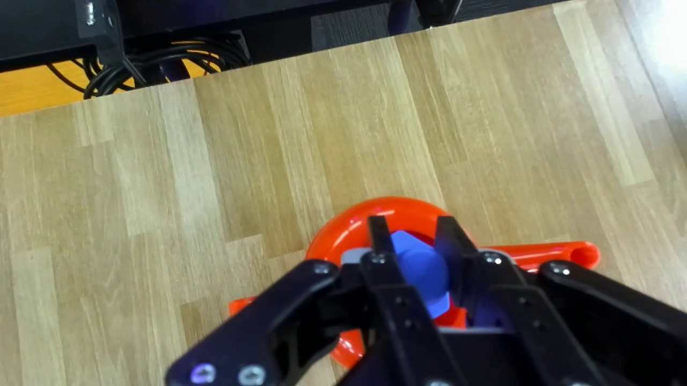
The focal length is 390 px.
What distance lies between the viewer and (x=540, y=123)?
0.312 metres

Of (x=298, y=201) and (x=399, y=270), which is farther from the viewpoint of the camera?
(x=298, y=201)

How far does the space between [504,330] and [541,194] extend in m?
0.237

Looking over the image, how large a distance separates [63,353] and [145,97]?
0.190 metres

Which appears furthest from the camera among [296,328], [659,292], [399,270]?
[659,292]

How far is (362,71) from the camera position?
1.034 feet

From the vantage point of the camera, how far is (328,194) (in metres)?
0.296

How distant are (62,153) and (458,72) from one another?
0.310 m

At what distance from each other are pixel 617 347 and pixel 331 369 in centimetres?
20.4

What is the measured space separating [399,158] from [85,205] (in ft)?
0.768

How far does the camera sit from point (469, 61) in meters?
0.320

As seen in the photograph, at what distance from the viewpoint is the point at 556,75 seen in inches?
12.62

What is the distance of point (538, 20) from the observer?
1.082 ft

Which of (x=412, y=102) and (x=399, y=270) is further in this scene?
(x=412, y=102)

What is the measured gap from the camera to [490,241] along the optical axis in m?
0.293

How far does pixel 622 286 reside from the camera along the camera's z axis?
0.112 metres

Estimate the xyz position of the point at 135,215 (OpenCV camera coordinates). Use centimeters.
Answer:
(-15.1, 1.5, 28.7)

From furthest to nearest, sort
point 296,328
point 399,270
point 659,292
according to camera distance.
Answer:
point 659,292, point 399,270, point 296,328

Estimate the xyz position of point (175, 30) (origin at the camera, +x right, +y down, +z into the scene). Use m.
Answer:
(-0.129, -0.127, 0.303)

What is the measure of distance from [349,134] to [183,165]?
0.127m

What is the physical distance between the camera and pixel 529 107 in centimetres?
31.5

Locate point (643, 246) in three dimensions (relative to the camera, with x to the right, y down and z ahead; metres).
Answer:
(0.226, 0.039, 0.295)

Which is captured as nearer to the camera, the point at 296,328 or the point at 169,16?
the point at 296,328
